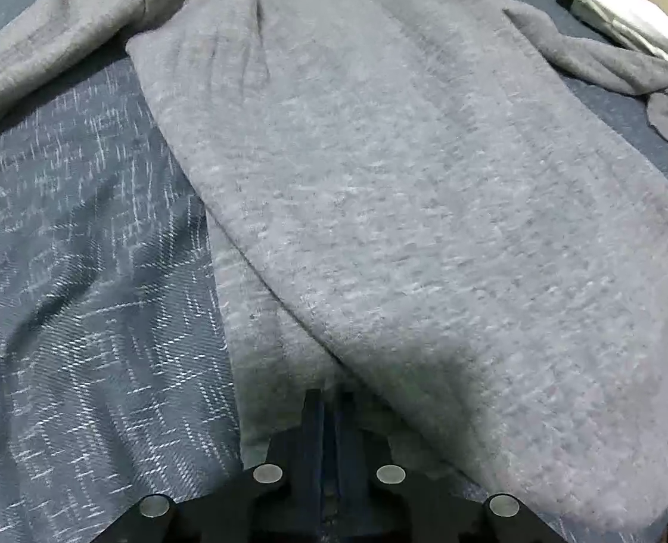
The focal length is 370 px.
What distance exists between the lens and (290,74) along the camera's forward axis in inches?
7.00

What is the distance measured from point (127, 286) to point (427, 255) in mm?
108

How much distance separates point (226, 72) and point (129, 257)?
0.112 meters

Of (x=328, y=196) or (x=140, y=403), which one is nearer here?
(x=140, y=403)

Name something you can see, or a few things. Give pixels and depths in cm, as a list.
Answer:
- grey knit sweater [384,165]: 15.2 cm
- dark blue patterned cover [26,314]: 9.9 cm

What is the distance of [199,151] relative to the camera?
0.141m

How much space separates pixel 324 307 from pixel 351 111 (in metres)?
0.101

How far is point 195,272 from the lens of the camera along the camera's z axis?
119mm

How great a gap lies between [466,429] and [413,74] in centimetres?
18.5

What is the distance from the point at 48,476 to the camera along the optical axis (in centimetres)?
7.6

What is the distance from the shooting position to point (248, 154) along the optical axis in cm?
14.5

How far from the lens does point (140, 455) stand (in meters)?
0.088

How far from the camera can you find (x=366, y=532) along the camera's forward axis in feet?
0.196

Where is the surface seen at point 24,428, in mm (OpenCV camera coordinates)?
(-103, 50, 81)

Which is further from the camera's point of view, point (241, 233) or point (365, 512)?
point (241, 233)

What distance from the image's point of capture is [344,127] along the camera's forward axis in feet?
0.526

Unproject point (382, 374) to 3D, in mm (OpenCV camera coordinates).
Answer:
(15, 32, 113)

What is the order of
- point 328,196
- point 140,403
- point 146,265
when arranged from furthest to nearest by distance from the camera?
1. point 328,196
2. point 146,265
3. point 140,403
